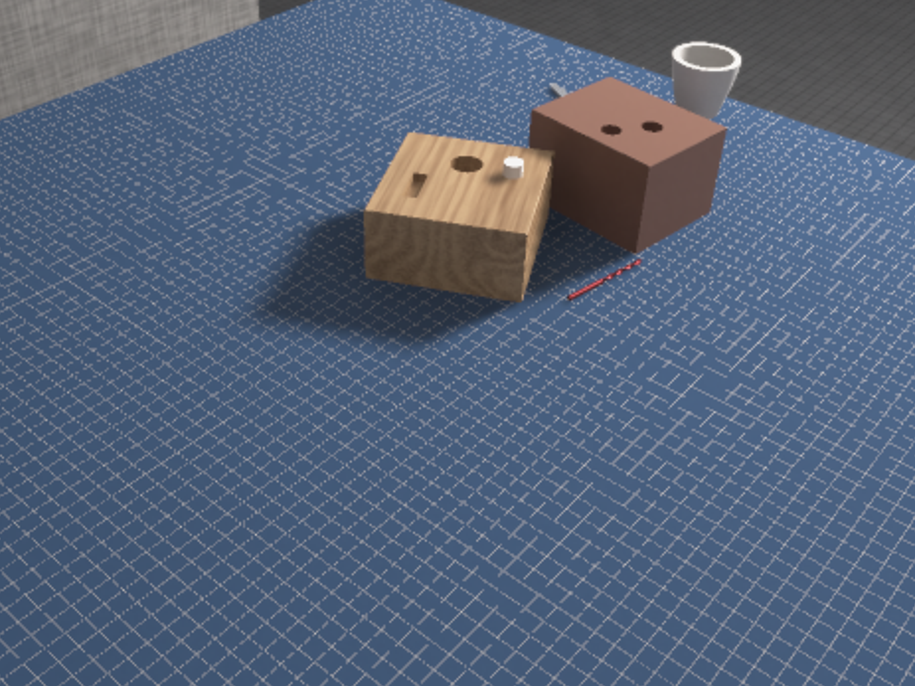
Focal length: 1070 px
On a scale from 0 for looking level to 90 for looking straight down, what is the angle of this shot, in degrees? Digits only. 39
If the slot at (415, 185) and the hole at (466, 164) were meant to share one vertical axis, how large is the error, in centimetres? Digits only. 3.8
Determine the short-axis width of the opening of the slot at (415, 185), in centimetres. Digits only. 0.9
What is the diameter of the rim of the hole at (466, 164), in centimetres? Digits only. 1.9
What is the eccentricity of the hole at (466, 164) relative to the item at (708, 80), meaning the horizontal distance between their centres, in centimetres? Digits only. 23.5
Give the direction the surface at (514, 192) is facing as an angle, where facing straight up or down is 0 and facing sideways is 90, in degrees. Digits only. 0
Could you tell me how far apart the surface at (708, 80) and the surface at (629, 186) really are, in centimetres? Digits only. 17.2
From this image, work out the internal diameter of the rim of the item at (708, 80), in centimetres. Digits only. 3.8
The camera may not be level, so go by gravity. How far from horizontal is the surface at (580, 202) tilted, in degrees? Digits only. 90
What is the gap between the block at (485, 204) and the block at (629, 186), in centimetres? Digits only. 0.8
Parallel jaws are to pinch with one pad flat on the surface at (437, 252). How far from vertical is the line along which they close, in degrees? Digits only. 90
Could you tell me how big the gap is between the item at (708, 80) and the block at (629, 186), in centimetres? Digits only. 8.2
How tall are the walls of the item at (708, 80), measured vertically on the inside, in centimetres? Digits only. 3.9
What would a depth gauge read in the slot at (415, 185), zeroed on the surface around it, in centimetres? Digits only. 0.5
